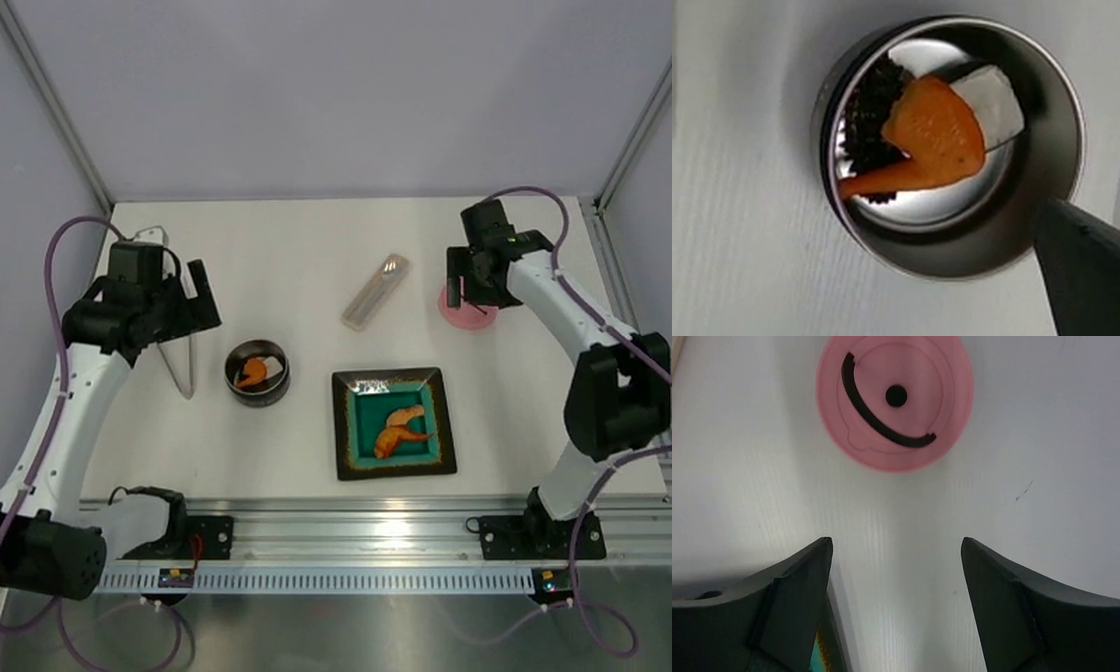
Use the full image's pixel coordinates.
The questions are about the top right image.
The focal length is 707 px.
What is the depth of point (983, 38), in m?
0.336
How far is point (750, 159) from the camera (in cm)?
35.5
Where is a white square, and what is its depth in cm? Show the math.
Location: (994, 100)
Endpoints: (972, 70), (1012, 139)
Size in the image = √((1012 − 972)² + (139 − 70)²) = 80 px
Real size ≈ 4.1 cm
Depth = focal length × real size ÷ size in the image = 707 × 4.1 ÷ 80 = 36.2 cm
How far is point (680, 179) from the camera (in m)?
0.350
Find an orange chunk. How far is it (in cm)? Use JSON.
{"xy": [927, 136], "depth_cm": 32.1}
